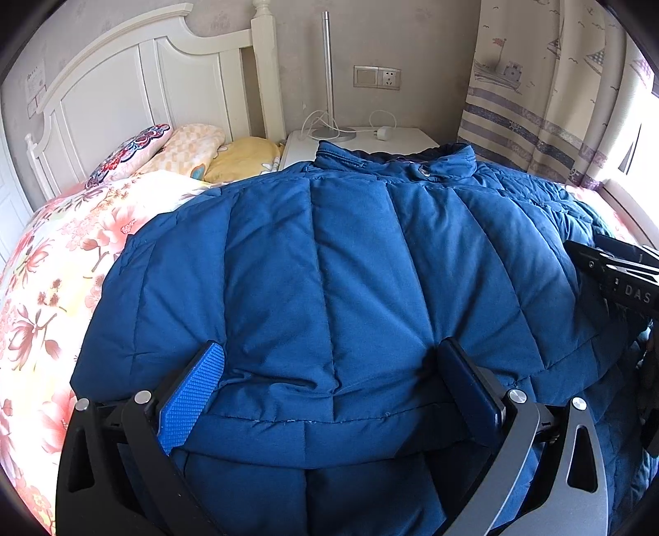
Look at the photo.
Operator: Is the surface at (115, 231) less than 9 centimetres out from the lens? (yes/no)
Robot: no
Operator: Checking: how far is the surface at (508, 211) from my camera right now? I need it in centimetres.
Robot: approx. 13 centimetres
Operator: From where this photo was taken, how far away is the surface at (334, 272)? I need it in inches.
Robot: approx. 5 inches
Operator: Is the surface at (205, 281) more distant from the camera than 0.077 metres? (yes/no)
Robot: yes
